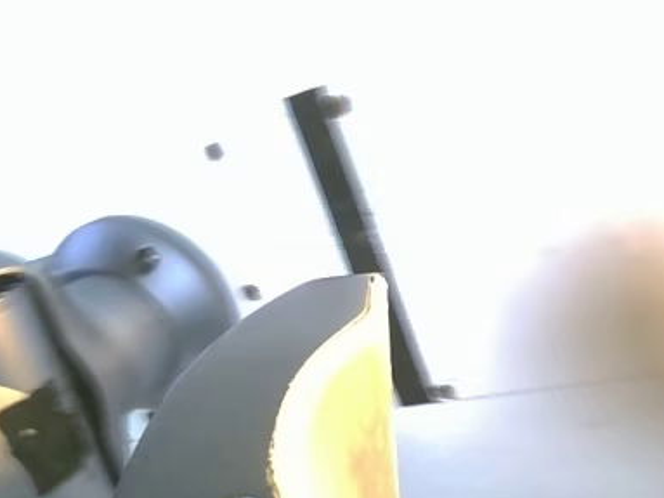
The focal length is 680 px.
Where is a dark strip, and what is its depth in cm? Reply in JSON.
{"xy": [321, 139], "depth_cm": 28.1}
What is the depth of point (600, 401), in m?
0.30
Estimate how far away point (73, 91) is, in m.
0.30
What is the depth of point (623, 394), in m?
0.29
